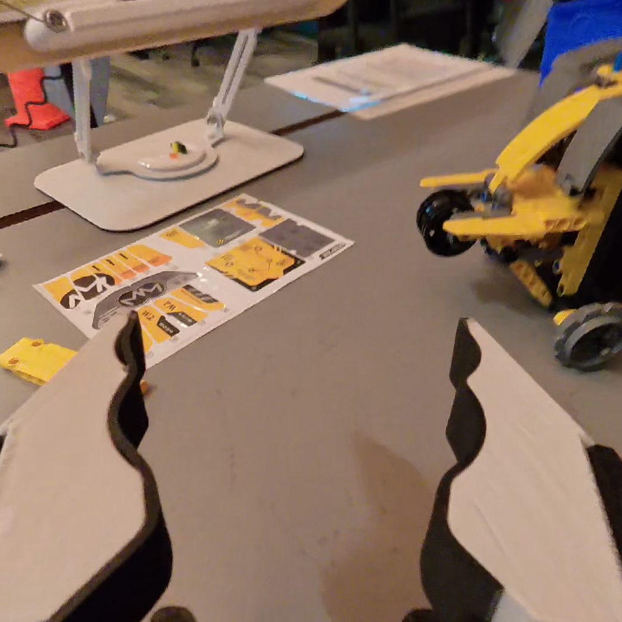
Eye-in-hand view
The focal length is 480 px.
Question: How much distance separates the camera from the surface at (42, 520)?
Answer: 6.9 centimeters.

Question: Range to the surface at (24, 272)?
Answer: 35.1 centimeters.

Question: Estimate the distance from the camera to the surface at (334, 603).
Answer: 17.0 centimeters.

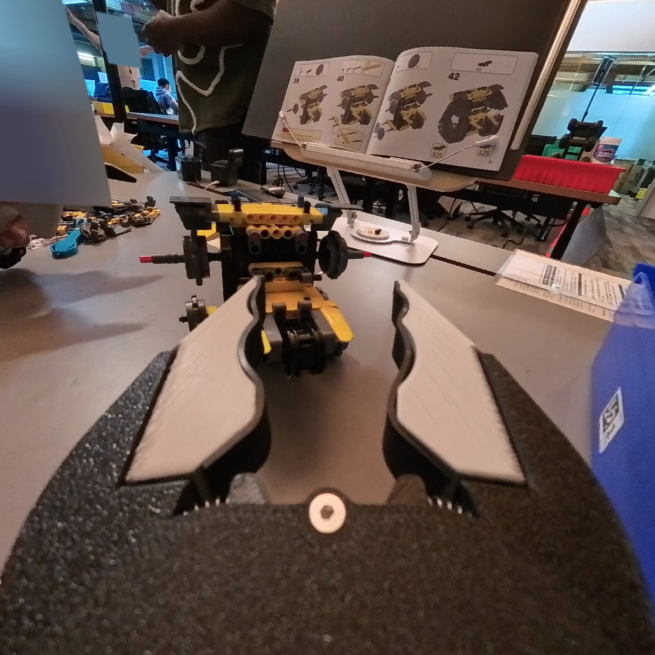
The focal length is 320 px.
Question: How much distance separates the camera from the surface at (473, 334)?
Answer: 34.1 centimeters.

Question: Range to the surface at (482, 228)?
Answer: 370.5 centimeters.

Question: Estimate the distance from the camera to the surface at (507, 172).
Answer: 36.0 centimeters.

